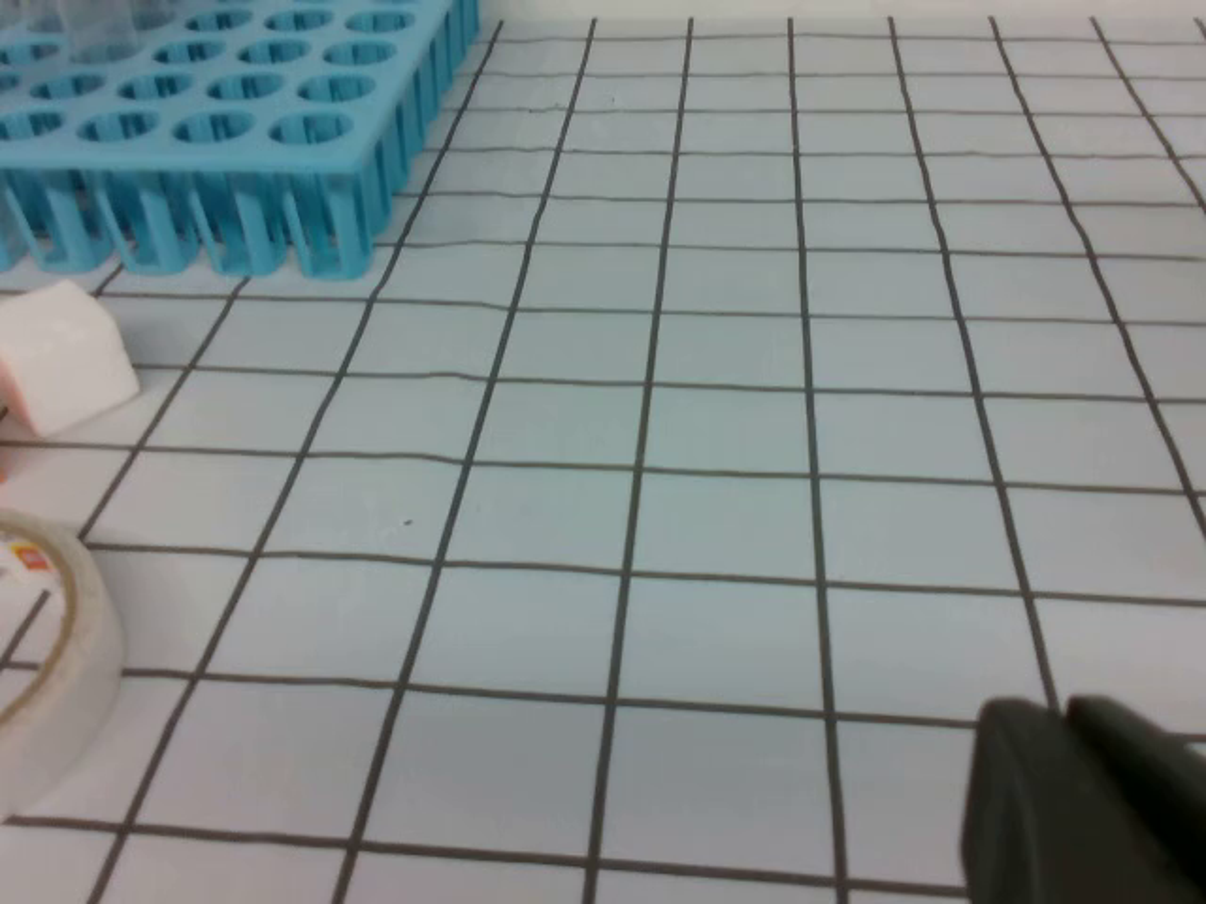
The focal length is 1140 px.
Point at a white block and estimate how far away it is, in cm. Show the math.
Location: (57, 347)
Opposite edges: (34, 291), (83, 420)
Apparent size = √((83 - 34)² + (420 - 291)²) = 138 px
Real size ≈ 4.2 cm
Depth = focal length × real size / apparent size = 1140 × 4.2 / 138 = 34.7 cm
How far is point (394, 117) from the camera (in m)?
0.435
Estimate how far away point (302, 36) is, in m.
0.443
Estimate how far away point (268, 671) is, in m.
0.277
